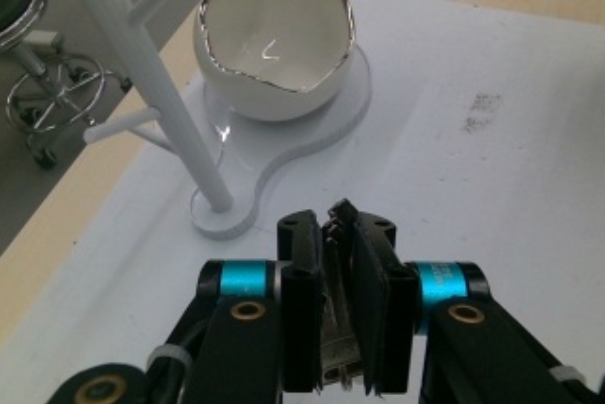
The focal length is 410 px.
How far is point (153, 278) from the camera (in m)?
0.34
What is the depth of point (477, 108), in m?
0.38
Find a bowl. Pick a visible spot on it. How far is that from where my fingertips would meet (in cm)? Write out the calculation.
Where the fingertips would meet: pixel (329, 253), depth ~ 11.4 cm
Bowl: pixel (272, 44), depth ~ 38.2 cm
Ahead = object depth - fingertip depth = 38.2 - 11.4 = 26.8 cm
Right of the fingertips ~ -3.0 cm
Down from the fingertips ~ -17.8 cm
Straight-line distance = sqrt(ahead**2 + right**2 + down**2) = sqrt(26.8**2 + (-3.0)**2 + (-17.8)**2) = 32.3 cm
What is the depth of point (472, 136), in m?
0.36
